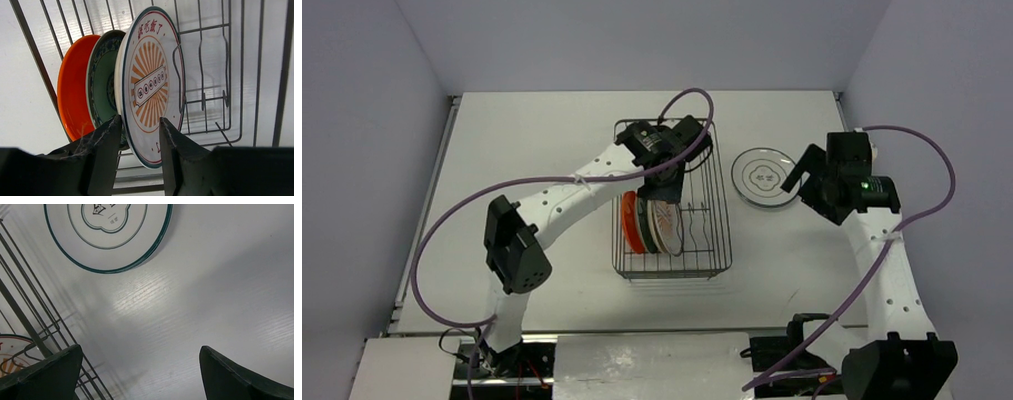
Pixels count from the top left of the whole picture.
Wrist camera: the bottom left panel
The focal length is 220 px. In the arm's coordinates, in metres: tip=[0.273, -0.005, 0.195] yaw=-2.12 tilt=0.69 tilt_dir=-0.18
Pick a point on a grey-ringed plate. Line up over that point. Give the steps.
Grey-ringed plate: pixel (108, 221)
Going straight down, the gripper lands at: (181, 307)
Error right in the image ~ -0.105 m
Error up in the image ~ 0.118 m
Image right, in the arm's axes = (cos(yaw), sin(yaw)) = (cos(-2.12), sin(-2.12)) = (-0.522, -0.853)
Image up, in the arm's axes = (-sin(yaw), cos(yaw)) = (0.853, -0.522)
Move = error right * image right + error up * image up = -0.105 * (-0.522, -0.853) + 0.118 * (0.853, -0.522) = (0.155, 0.028) m
Goal = tip + move = (0.273, -0.005) + (0.155, 0.028) = (0.428, 0.023) m
Distance to move = sqrt(0.155**2 + 0.028**2) = 0.158 m
Lined up before moving (within 0.02 m)? 0.158 >= 0.02, so no
